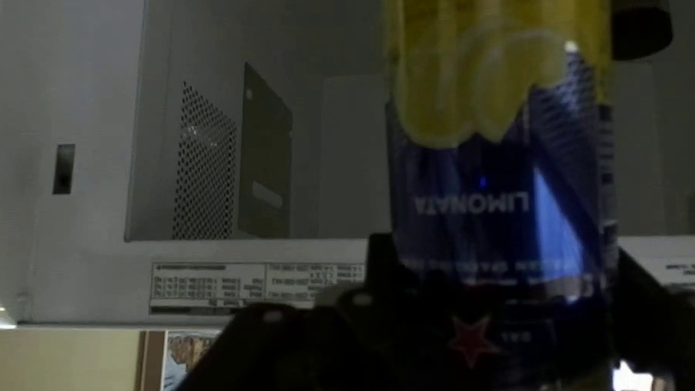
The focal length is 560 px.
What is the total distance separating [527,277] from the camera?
0.12 m

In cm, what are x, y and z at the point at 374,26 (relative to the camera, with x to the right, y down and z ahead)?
(2.5, -15.5, 51.7)

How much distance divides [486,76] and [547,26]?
0.02 m

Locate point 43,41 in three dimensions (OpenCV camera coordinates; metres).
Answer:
(-0.143, -0.073, 0.278)

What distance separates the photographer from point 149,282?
249mm

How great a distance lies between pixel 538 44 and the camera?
0.12 meters

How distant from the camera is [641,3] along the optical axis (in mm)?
322

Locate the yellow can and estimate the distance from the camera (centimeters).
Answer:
[497,158], 12.2 centimeters

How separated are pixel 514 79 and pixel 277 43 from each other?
0.37 m

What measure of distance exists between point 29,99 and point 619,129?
510 millimetres

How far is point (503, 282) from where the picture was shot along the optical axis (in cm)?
12.2

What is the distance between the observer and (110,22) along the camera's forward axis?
0.908 ft

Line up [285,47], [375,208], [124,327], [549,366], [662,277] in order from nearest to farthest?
[549,366] → [662,277] → [124,327] → [285,47] → [375,208]

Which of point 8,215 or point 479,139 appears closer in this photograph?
point 479,139

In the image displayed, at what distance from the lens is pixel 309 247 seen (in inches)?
9.41

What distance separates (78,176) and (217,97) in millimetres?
109

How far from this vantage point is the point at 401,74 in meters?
0.13

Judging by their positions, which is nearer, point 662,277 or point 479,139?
point 479,139
